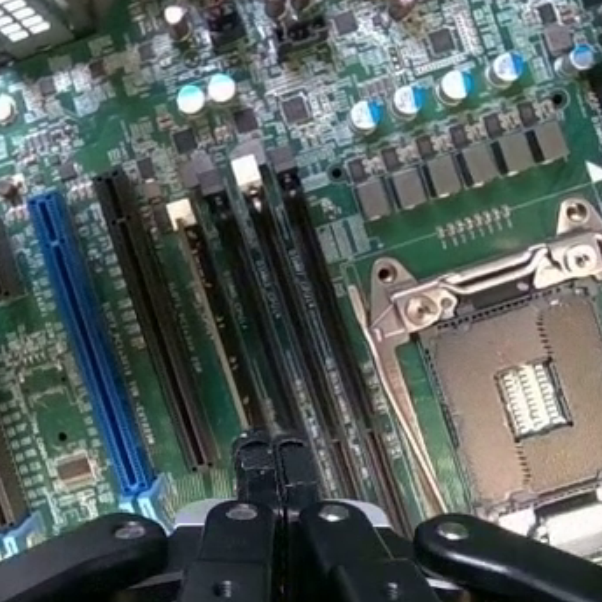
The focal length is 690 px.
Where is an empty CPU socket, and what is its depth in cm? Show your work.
Position in the image: (525, 391)
Opposite edges: (490, 258), (569, 515)
Size in pixels = √((569 − 490)² + (515 − 258)²) = 269 px
True size ≈ 7.6 cm
Distance from the camera = focal length × true size ÷ size in pixels = 690 × 7.6 ÷ 269 = 19.5 cm
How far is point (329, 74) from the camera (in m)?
0.200
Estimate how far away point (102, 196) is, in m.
0.195
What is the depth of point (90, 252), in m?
0.206
